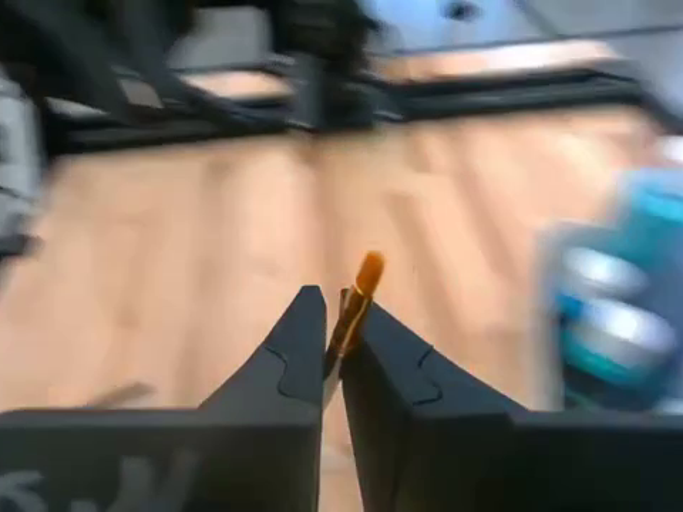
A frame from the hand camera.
Between point <305, 150> and point <345, 245>, the one that comes first in depth is point <345, 245>.
The depth at point <505, 161> is 21.0 inches.
The camera is separated from point <86, 50> by 5.1 inches.
The estimated depth of point <177, 128> from the camera is 22.3 inches.
Looking through the camera, point <585, 20> is about 111.4 inches away.
Point <363, 396> appears at a camera distance of 3.2 inches.
